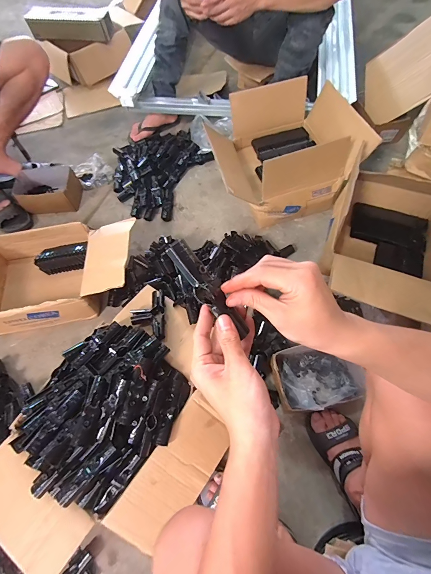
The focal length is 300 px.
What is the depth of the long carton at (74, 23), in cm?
134.8
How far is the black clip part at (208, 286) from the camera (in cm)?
33.2
